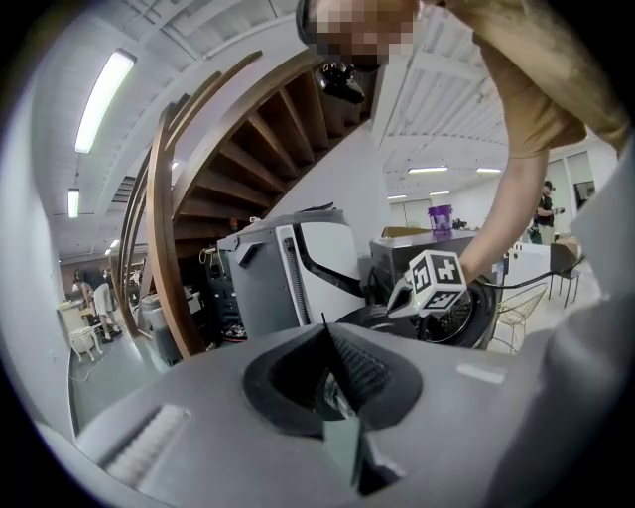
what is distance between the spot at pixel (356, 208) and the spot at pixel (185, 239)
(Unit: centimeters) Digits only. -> 193
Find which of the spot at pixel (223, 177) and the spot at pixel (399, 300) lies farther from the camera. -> spot at pixel (223, 177)
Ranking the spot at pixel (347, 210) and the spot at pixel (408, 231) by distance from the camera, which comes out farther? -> spot at pixel (347, 210)
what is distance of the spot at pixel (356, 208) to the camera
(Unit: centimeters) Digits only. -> 187
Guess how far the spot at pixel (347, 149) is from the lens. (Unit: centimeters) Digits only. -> 174
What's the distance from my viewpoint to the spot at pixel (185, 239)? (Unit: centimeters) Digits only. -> 110
